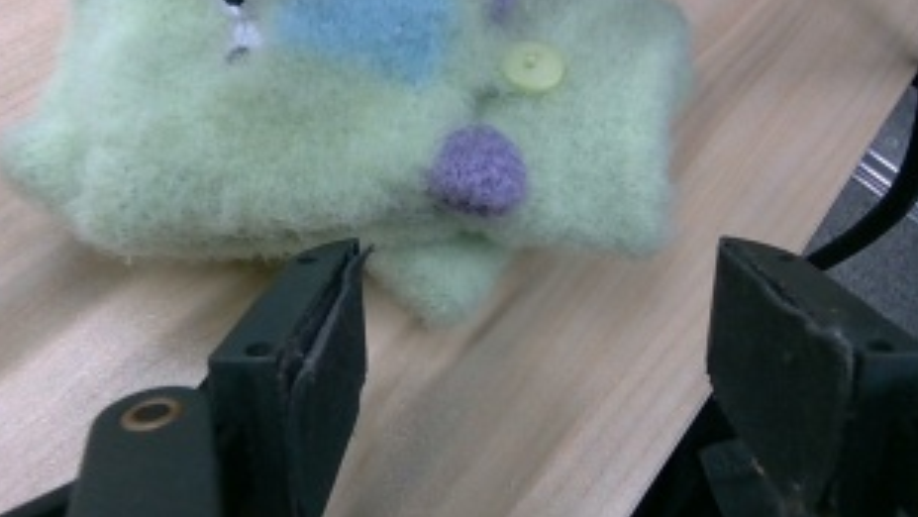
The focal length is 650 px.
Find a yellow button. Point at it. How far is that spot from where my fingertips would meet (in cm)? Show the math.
Where the fingertips would meet: at (545, 280), depth ≈ 11.4 cm
Yellow button: at (533, 66), depth ≈ 12.9 cm
Forward = object depth - fingertip depth = 12.9 - 11.4 = 1.5 cm
Right of the fingertips ≈ -0.1 cm
Down from the fingertips ≈ -4.2 cm
Distance = √(forward² + right² + down²) = √(1.5² + (-0.1)² + (-4.2)²) = 4.5 cm
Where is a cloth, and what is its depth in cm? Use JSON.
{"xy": [307, 161], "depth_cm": 11.2}
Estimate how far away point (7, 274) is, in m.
0.12
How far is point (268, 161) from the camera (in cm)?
11.0
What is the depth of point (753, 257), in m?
0.09
